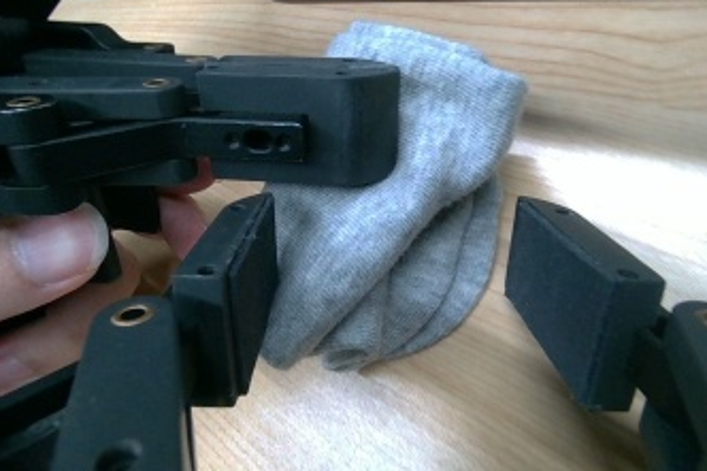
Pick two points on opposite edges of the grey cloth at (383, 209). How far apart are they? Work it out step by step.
Real span: about 7.8 cm
Edge pixels: (355, 368), (416, 32)
Apparent span = sqrt((416 - 355)^2 + (368 - 32)^2) = 341 px
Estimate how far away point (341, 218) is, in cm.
9.7
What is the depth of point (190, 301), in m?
0.074
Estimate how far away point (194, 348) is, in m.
0.076
